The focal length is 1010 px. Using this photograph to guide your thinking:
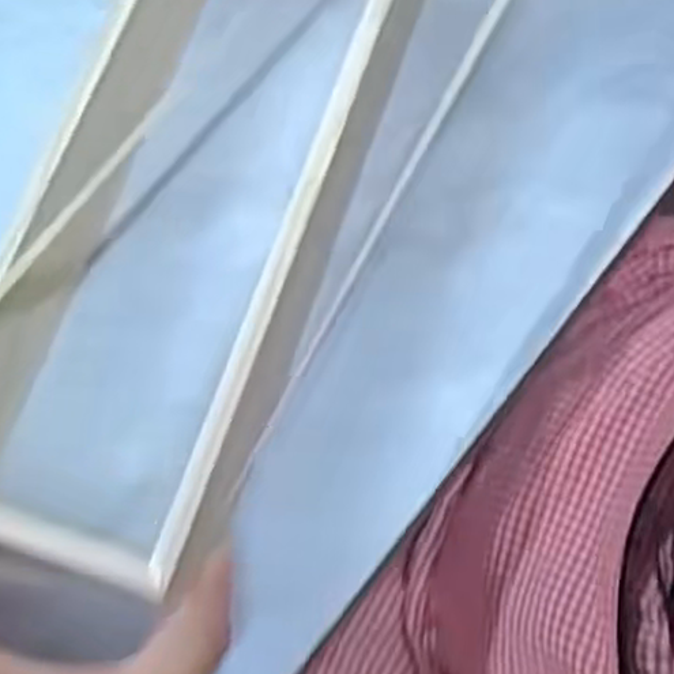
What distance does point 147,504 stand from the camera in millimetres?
372

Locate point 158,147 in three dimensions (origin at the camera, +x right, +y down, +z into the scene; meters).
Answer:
(-0.074, -0.078, 0.417)

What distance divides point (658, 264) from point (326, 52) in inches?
7.04

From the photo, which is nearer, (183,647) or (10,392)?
(183,647)

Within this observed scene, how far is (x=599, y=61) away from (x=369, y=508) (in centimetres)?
21.2

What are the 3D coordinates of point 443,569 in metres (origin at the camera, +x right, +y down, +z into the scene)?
(0.046, 0.101, 0.445)

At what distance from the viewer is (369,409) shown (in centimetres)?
37.9

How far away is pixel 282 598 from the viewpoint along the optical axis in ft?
1.193

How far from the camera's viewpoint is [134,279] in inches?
15.81

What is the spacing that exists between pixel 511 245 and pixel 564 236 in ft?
0.071

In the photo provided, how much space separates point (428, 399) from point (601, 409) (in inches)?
2.79

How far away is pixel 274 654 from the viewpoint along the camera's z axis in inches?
14.03

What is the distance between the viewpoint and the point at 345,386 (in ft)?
1.246

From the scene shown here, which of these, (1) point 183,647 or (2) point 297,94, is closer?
(1) point 183,647

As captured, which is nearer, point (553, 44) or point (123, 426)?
point (123, 426)

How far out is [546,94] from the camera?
0.417m

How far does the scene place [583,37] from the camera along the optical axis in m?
0.425

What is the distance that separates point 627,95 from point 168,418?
0.229m

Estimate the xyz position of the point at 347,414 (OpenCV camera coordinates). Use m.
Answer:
(0.004, 0.029, 0.379)

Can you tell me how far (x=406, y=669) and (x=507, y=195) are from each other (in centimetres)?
20.7

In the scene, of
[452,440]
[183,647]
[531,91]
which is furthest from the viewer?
[531,91]

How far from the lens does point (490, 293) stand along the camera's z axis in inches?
15.29

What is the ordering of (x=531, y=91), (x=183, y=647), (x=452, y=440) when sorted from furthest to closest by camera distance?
(x=531, y=91) > (x=452, y=440) > (x=183, y=647)
